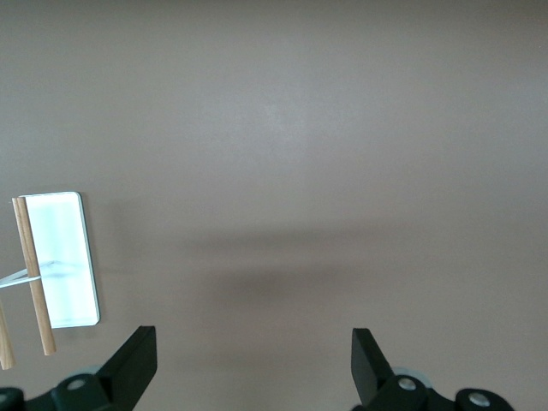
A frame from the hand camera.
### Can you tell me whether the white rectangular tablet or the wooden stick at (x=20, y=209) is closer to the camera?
Should be the wooden stick.

